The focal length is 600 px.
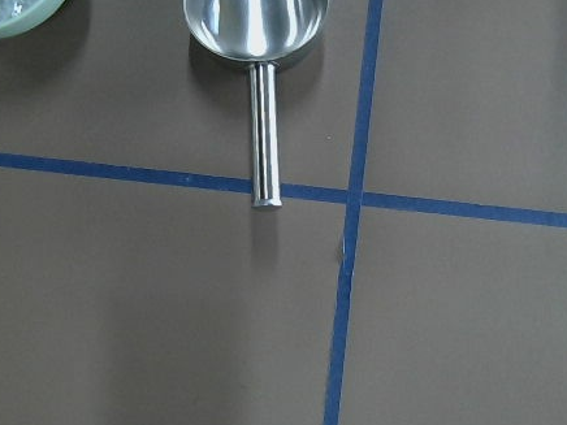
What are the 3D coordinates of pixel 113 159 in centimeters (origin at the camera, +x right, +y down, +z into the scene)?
(-12.1, -3.8, 43.1)

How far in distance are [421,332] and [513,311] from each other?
0.065 metres

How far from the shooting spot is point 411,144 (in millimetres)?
428

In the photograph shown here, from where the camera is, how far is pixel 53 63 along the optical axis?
43.8 centimetres

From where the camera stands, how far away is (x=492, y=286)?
0.418m

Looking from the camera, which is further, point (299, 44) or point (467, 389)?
point (467, 389)

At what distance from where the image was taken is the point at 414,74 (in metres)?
0.432

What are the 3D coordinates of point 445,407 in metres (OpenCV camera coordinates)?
(0.111, 0.134, 0.412)

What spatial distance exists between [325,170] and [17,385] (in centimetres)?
26.0

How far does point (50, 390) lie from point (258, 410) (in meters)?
0.144

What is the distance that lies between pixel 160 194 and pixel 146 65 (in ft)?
0.311

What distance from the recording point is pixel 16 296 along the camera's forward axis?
425 millimetres

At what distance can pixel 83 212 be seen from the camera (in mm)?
429

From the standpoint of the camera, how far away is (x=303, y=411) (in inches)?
16.30

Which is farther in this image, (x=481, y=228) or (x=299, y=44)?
(x=481, y=228)

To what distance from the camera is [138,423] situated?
0.416 meters

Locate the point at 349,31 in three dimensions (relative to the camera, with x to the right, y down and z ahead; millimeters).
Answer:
(48, -132, 435)

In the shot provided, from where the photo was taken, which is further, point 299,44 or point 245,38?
point 245,38

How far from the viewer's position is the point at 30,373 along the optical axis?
0.420 meters

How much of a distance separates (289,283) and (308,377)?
65 millimetres

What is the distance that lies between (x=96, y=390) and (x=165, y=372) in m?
0.049
